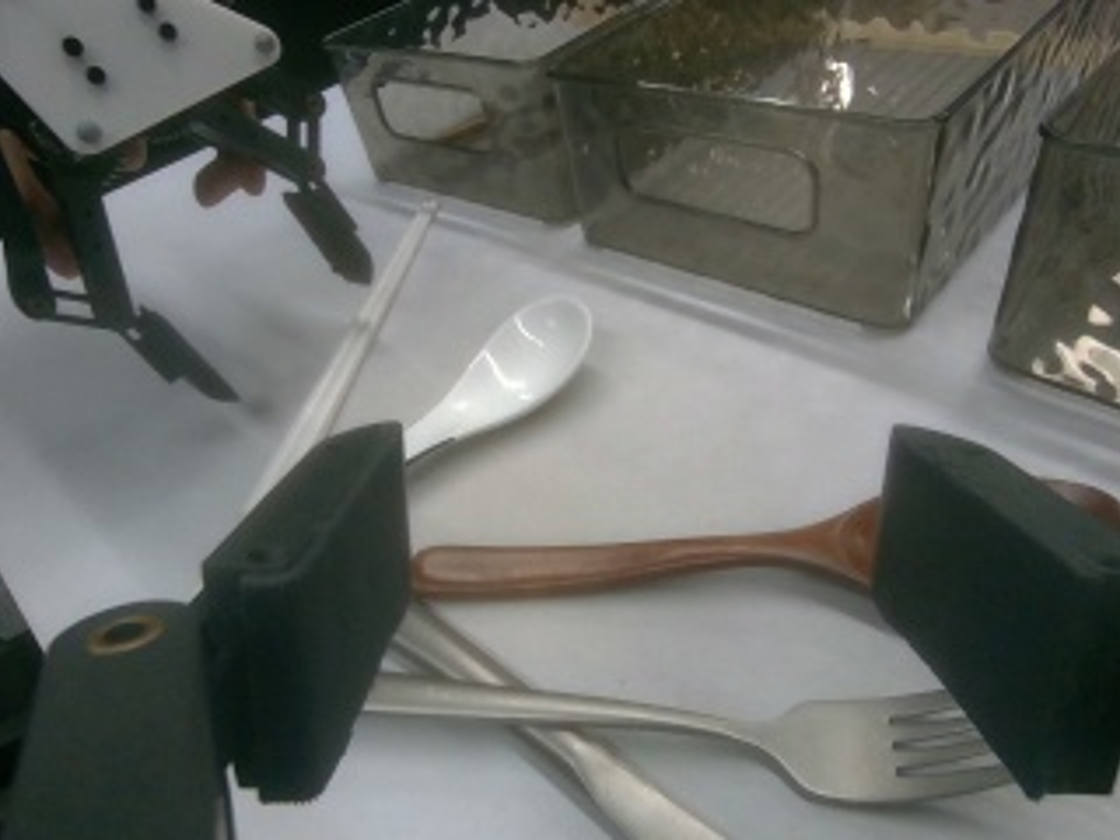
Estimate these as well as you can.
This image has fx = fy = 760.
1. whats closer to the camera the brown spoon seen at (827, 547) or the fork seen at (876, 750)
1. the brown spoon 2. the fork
2
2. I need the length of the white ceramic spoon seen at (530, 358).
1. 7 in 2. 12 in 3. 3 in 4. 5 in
3
